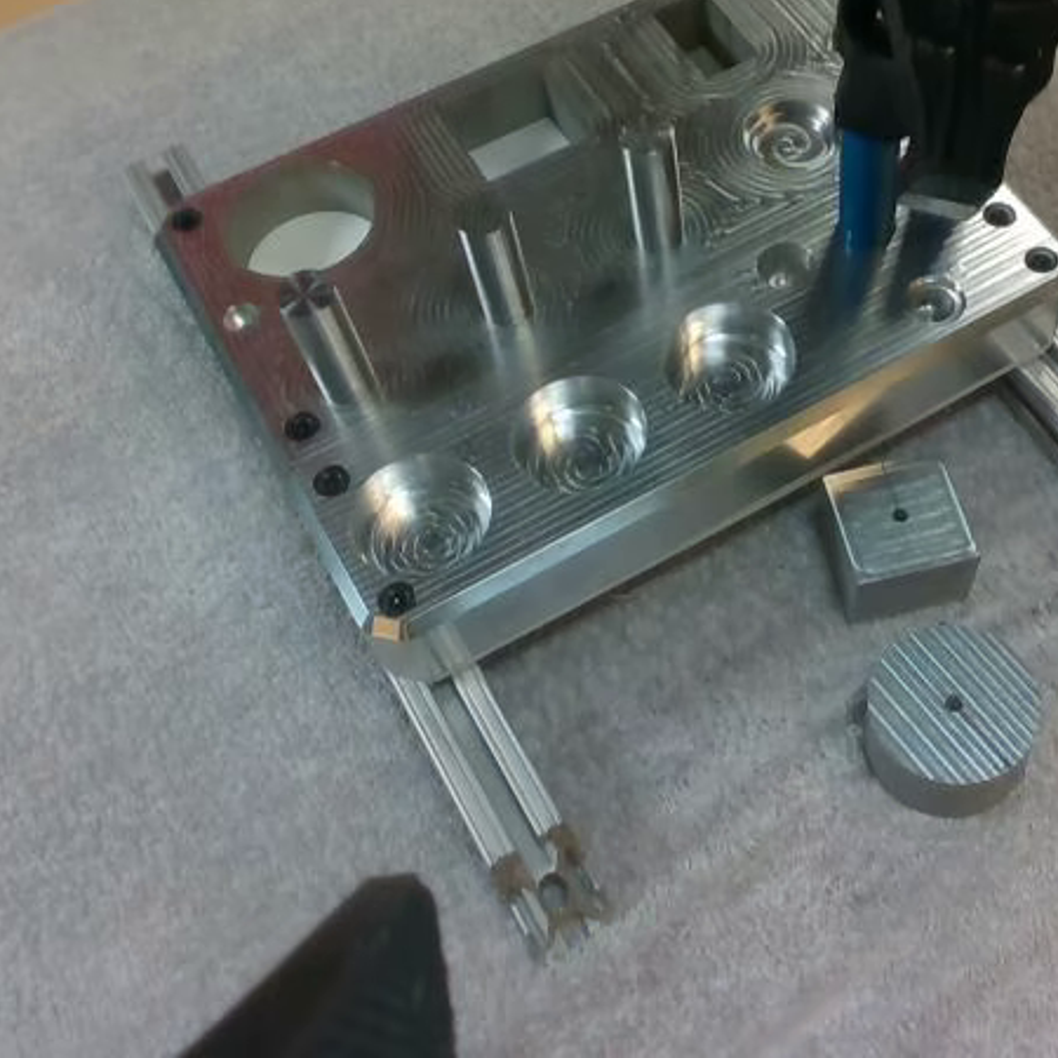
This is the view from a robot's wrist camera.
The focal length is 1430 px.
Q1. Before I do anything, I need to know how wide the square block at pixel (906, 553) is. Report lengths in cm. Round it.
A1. About 4 cm

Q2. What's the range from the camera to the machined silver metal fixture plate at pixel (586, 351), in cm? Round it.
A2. About 44 cm

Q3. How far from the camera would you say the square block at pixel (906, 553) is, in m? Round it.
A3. About 0.43 m

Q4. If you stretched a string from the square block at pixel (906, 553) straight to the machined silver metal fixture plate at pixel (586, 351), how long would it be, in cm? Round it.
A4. About 12 cm

